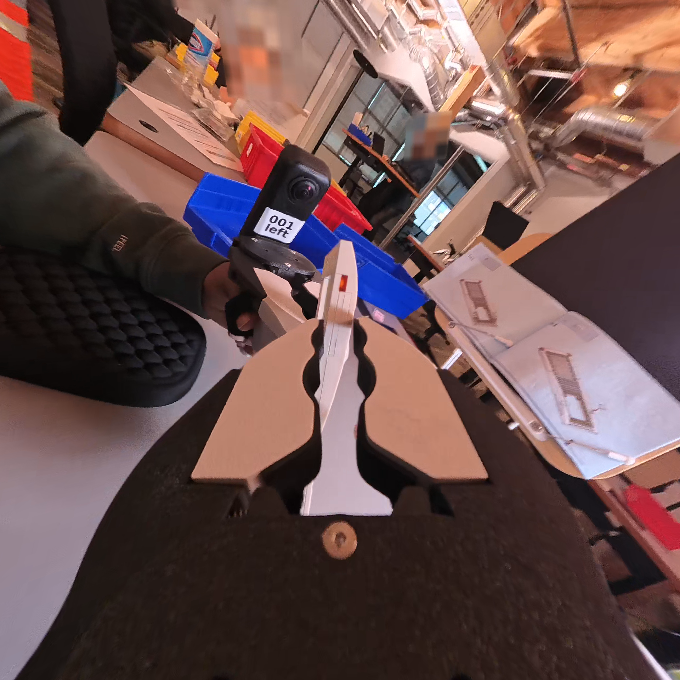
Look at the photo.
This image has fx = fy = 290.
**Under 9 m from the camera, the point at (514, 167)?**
Yes

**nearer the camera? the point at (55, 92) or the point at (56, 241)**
The point at (56, 241)

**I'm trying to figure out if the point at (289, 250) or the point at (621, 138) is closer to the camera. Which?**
The point at (289, 250)

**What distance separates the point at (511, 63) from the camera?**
3.57 m

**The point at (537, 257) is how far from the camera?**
0.47 m

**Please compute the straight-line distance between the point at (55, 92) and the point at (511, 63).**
4.76 m

